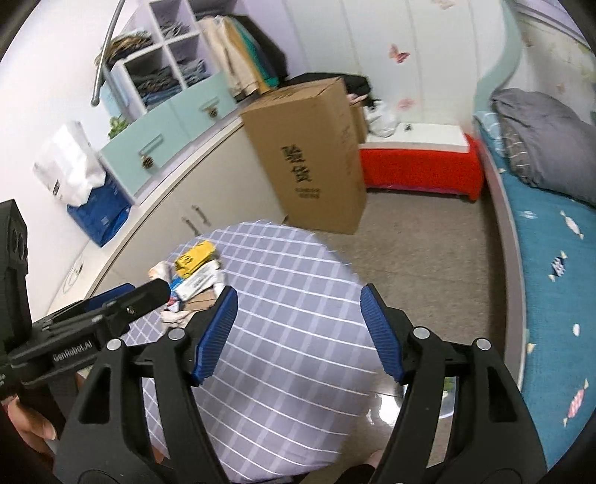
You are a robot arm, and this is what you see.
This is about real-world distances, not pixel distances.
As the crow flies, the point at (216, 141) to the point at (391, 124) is 102 cm.
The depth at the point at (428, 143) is 109 cm.
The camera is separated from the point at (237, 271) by 46 cm.
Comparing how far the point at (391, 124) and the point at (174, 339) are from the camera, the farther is the point at (391, 124).
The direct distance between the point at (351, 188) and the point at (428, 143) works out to 54 cm.
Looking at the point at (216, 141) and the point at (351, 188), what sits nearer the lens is the point at (216, 141).
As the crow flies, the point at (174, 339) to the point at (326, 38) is 162 cm.
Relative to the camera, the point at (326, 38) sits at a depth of 107 cm.
